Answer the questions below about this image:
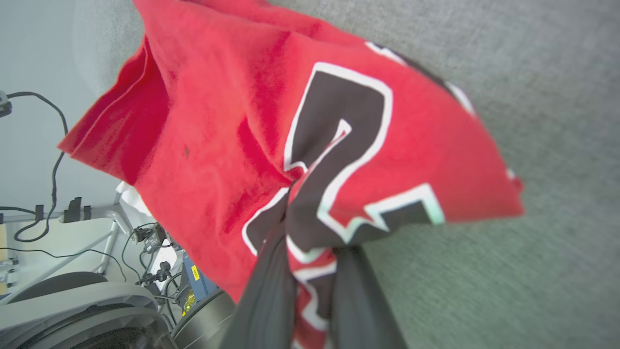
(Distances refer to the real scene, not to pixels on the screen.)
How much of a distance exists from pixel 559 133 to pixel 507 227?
36mm

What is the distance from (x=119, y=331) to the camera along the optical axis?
242mm

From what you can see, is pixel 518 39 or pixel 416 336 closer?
pixel 518 39

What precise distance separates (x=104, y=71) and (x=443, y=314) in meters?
0.400

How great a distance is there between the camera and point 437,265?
99 millimetres

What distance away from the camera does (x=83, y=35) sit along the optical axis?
0.311 m

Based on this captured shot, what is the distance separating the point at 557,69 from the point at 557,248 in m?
0.061

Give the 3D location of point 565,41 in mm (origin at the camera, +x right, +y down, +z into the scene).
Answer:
(86, -43, 74)

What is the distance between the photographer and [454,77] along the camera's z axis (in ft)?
0.299

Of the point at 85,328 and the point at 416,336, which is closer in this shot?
the point at 416,336

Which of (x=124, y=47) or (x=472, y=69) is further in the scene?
(x=124, y=47)

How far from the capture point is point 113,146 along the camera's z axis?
0.167 metres

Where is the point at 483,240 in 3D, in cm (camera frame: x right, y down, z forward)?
(6.7, 2.6, 9.0)

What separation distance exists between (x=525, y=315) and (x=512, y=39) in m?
0.101

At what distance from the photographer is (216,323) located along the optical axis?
33.5 centimetres

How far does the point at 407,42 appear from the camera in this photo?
3.89 inches

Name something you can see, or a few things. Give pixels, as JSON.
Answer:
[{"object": "garment", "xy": [218, 120]}]

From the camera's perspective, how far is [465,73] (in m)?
0.089
